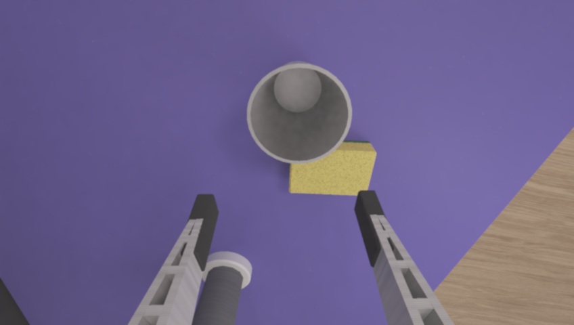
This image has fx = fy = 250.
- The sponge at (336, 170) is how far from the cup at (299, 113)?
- Roughly 8.5 centimetres.
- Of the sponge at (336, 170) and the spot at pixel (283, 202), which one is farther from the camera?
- The spot at pixel (283, 202) is farther.
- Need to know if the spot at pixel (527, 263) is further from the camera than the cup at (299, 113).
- Yes
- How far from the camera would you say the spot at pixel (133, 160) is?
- It's about 34.9 centimetres away.
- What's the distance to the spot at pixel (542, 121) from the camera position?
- Close to 30.6 centimetres.
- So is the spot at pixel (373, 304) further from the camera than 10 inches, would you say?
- Yes
